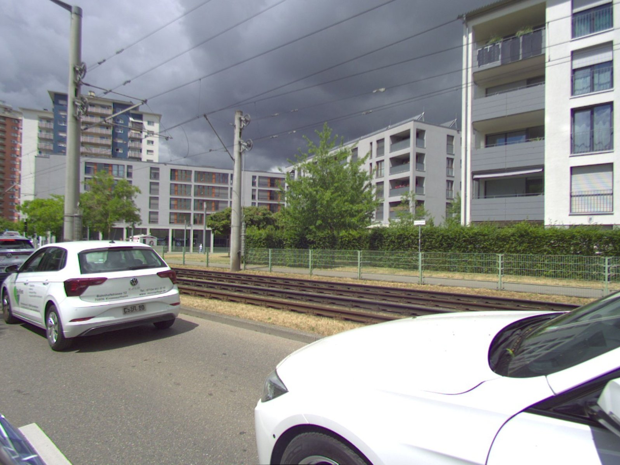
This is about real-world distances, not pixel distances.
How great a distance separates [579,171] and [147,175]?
234 feet

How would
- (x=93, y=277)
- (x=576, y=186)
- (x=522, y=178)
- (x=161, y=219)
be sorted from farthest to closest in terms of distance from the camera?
1. (x=161, y=219)
2. (x=522, y=178)
3. (x=576, y=186)
4. (x=93, y=277)

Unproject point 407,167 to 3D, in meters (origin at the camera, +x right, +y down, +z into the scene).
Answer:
(11.75, -7.67, 47.04)

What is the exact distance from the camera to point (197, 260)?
30825 millimetres

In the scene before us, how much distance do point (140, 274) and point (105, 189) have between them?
4297cm

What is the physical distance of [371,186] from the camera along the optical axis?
2172cm

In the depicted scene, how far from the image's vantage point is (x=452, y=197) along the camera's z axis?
162 ft

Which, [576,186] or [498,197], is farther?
[498,197]

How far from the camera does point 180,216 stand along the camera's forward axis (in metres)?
76.3

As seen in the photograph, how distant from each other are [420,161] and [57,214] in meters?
47.2

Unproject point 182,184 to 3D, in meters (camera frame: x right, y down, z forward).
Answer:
(-25.37, -9.21, 76.34)

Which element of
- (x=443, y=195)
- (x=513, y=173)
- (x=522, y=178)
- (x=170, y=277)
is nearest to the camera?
(x=170, y=277)

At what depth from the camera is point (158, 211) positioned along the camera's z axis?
2934 inches

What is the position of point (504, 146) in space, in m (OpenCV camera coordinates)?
(10.30, -4.44, 20.68)

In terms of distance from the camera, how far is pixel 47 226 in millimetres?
51047

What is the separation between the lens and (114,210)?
39796 mm

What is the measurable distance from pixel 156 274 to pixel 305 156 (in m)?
16.9

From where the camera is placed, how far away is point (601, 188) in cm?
1795

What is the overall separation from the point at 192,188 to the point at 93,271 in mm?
75300

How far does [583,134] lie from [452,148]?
31.9m

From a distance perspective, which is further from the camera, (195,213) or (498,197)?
(195,213)

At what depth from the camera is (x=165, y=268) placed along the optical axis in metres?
5.88
